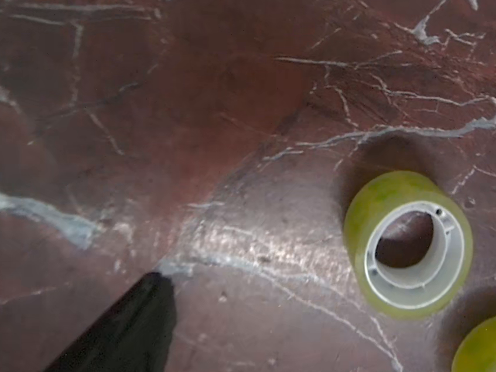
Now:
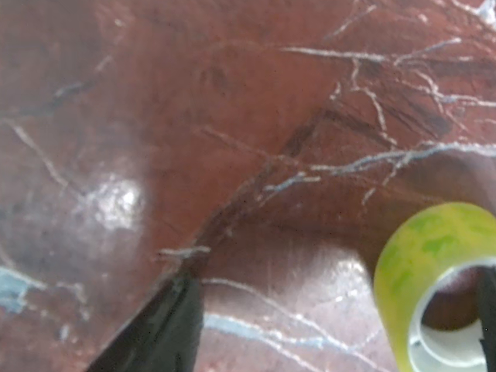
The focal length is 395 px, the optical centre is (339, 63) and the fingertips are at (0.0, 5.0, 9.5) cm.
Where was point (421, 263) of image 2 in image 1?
[373, 208]
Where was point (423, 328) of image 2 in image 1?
[377, 260]
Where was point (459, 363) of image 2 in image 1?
[408, 286]
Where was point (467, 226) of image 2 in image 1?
[408, 183]
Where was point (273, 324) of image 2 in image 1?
[269, 262]
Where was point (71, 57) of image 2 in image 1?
[130, 64]
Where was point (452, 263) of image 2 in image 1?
[394, 207]
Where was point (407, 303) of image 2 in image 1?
[363, 239]
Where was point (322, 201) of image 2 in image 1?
[305, 169]
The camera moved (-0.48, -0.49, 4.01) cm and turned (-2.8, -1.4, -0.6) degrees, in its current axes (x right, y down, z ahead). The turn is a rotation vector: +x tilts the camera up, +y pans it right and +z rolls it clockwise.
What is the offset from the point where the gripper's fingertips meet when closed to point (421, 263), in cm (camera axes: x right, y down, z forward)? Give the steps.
In image 1: (373, 208)
Lens distortion: small
With the camera's turn undone = (373, 208) rotated by (2.8, 1.4, 0.6) degrees = (381, 187)
Parallax in y = 187 - 263 = -76 px
Pixels from centre = 187 - 63 = 124 px
Depth = (focal length * move down - pixels from centre * move ahead) / parallax = (395 * (-0.49) - 124 * 4.01) / (-76) = (-193.55 - 497.24) / (-76) = -690.79 / (-76) = 9.1 cm
Right of the camera ~ 1.9 cm
Down from the camera ~ 4.3 cm
From the fingertips = (right, down, depth) - fingertips = (1.9, 4.3, 9.1) - (0.0, 5.0, 9.5) = (1.9, -0.7, -0.4) cm
Is that point where the fingertips would close? yes
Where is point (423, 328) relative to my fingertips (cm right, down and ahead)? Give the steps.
In image 1: (377, 260)
Lens distortion: small
With the camera's turn undone = (377, 260) rotated by (2.8, 1.4, 0.6) degrees = (384, 237)
Parallax in y = 237 - 328 = -91 px
Pixels from centre = 237 - 63 = 174 px
Depth = (focal length * move down - pixels from centre * move ahead) / parallax = (395 * (-0.49) - 174 * 4.01) / (-91) = (-193.55 - 697.74) / (-91) = -891.29 / (-91) = 9.8 cm
Right of the camera ~ 2.1 cm
Down from the camera ~ 6.2 cm
From the fingertips = (right, down, depth) - fingertips = (2.1, 6.2, 9.8) - (0.0, 5.0, 9.5) = (2.1, 1.2, 0.3) cm
Is that point where the fingertips would close? maybe
